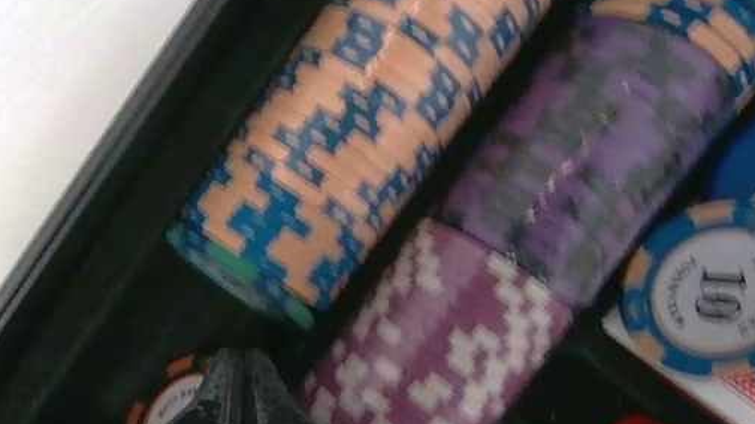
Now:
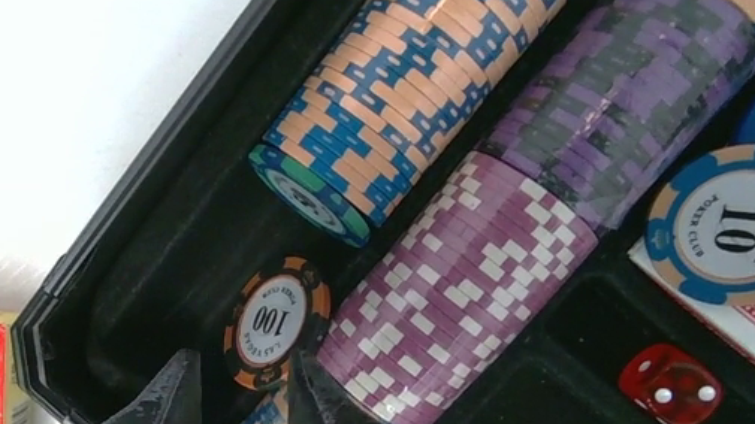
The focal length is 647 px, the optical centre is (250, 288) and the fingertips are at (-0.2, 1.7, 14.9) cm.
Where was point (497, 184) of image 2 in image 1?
[459, 260]
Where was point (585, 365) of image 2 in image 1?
out of view
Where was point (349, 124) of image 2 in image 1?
[283, 198]
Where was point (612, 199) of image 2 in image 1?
[587, 271]
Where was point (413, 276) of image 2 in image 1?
[370, 372]
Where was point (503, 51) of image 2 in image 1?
[454, 107]
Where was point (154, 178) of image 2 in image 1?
[53, 270]
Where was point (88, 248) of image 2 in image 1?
out of view
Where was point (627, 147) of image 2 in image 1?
[602, 213]
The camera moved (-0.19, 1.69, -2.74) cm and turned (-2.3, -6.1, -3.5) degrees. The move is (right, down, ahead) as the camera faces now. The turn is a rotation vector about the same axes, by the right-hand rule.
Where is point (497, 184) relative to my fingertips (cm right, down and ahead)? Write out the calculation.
Match in image 1: (459, 260)
Lens distortion: small
With the camera's turn undone = (459, 260) rotated by (2.3, 6.1, 3.5) degrees = (541, 248)
Disparity in y = 248 − 184 = 64 px
Pixels from centre = 248 − 288 = -40 px
Depth = (focal length × move down − pixels from centre × move ahead) ÷ disparity = (647 × 1.69 − (-40) × (-2.74)) ÷ 64 = (1093.43 − 109.6) ÷ 64 = 983.83 ÷ 64 = 15.4 cm
Right of the camera = (x − centre x) × depth ÷ focal length = (497 − 250) × 15.4 ÷ 647 = 5.9 cm
Down from the camera = (y − centre y) × depth ÷ focal length = (184 − 288) × 15.4 ÷ 647 = -2.5 cm
Offset = (right, down, depth) − fingertips = (5.9, -2.5, 15.4) − (-0.2, 1.7, 14.9) = (6.1, -4.2, 0.5) cm
Is that point where the fingertips would close? no
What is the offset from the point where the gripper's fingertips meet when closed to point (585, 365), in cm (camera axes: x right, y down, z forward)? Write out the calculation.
Match in image 1: out of view, so can't triangulate
Estimated depth ≈ 17.8 cm
Right of the camera = (x − centre x) × depth ÷ focal length = (585 − 250) × 17.8 ÷ 647 = 9.2 cm
Down from the camera = (y − centre y) × depth ÷ focal length = (365 − 288) × 17.8 ÷ 647 = 2.1 cm
Offset = (right, down, depth) − fingertips = (9.2, 2.1, 17.8) − (-0.2, 1.7, 14.9) = (9.4, 0.4, 2.9) cm
Is that point where the fingertips would close? no
